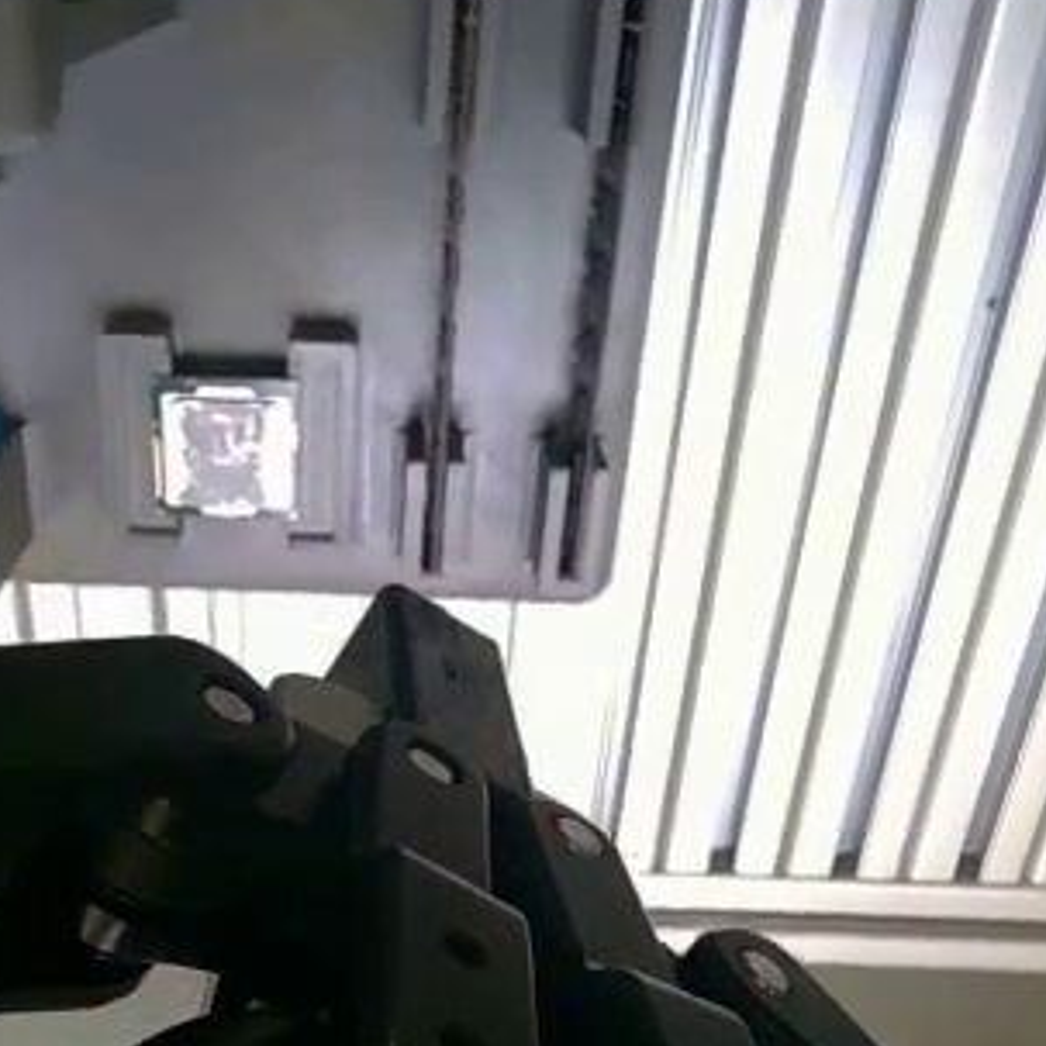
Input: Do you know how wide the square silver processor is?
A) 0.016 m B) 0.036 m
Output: B
